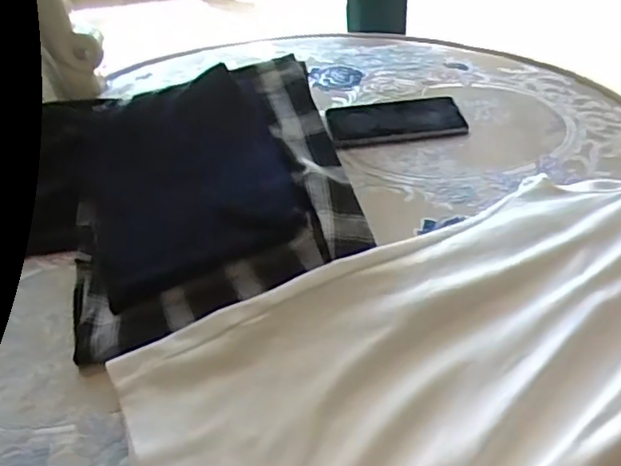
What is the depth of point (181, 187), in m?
0.553
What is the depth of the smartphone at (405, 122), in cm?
69.4
